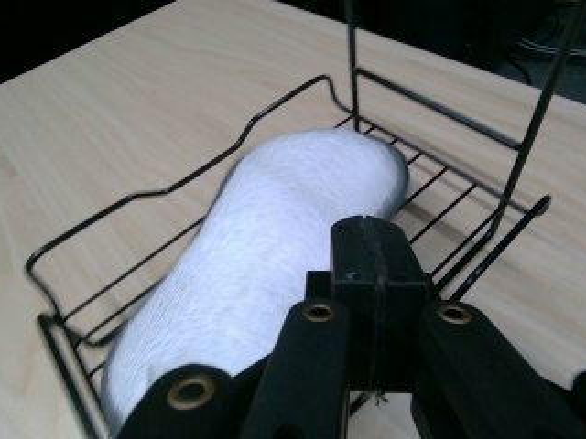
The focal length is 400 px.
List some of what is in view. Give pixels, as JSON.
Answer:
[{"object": "white sock", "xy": [257, 266]}, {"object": "black wire basket", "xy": [132, 196]}]

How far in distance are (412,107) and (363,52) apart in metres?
0.089

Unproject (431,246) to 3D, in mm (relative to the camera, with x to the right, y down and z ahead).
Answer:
(76, 15, 213)

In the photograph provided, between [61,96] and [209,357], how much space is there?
1.254 ft

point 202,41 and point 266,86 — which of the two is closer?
point 266,86

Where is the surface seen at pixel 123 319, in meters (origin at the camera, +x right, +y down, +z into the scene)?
(-0.092, 0.054, 0.224)

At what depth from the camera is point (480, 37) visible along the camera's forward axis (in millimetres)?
1140

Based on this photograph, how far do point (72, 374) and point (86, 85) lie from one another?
0.292 meters

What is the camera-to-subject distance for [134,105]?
0.357 m

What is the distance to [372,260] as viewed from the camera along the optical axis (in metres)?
0.083

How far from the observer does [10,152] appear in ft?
1.132

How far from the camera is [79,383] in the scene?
20.6cm

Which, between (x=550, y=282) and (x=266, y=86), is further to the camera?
(x=266, y=86)

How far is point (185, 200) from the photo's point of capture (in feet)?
0.893

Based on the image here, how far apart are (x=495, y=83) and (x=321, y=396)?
0.307 meters

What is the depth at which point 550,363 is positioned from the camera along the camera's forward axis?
16.6 centimetres

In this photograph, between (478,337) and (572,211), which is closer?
(478,337)

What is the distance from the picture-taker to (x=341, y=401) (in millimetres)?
51
